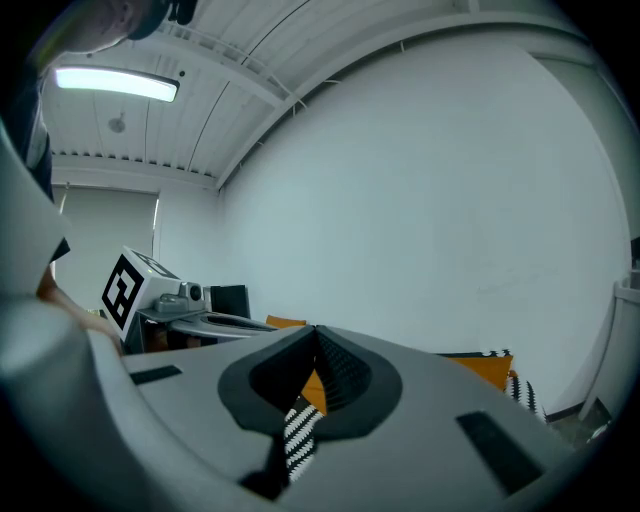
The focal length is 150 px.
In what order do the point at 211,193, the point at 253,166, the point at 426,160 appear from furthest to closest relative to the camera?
the point at 211,193
the point at 253,166
the point at 426,160

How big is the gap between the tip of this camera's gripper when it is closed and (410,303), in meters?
0.74

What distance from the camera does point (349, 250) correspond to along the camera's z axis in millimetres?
869

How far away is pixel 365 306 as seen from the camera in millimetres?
795

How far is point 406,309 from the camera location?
65.8 centimetres

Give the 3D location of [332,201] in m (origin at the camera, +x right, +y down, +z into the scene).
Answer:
(0.099, -0.342, 0.946)

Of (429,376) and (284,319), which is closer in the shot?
(429,376)

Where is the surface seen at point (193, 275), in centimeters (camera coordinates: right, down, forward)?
(-192.2, 33.2, 195.0)

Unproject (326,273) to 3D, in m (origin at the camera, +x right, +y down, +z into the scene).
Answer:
(0.060, 0.125, 0.967)

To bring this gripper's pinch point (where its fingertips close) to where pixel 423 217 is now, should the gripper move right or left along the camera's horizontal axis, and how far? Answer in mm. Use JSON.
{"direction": "right", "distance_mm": 511}

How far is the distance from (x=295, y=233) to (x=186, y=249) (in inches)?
79.50

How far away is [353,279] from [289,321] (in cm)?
62.3

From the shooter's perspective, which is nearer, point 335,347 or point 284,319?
point 335,347

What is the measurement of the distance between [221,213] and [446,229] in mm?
2961

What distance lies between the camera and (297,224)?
1.15 meters

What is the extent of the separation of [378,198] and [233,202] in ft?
6.89

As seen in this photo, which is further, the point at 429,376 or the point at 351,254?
the point at 351,254

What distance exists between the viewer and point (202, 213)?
2.15 metres

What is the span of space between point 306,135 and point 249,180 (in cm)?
99.5

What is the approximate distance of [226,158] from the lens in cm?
188.1

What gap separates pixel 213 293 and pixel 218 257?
3.882ft

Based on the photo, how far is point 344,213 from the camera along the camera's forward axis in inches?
35.09

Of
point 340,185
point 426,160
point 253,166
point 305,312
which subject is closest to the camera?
point 426,160

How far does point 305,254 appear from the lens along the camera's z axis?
1.09 m

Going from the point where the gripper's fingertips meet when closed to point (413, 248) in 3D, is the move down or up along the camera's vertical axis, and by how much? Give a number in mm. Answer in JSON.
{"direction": "up", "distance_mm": 80}

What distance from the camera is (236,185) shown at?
6.599ft

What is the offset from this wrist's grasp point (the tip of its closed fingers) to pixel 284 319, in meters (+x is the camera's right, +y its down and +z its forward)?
(-0.256, 0.472, 1.034)
